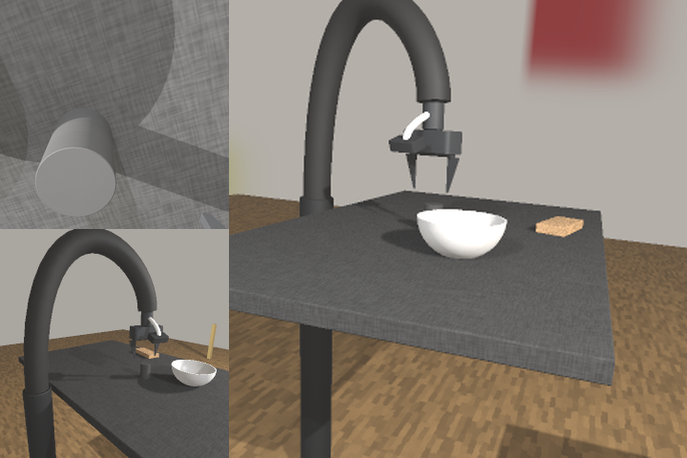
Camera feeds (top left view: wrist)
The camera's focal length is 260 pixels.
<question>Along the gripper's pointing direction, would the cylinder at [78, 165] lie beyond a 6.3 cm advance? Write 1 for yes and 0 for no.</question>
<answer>0</answer>
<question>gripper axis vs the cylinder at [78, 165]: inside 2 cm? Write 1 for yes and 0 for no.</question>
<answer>1</answer>
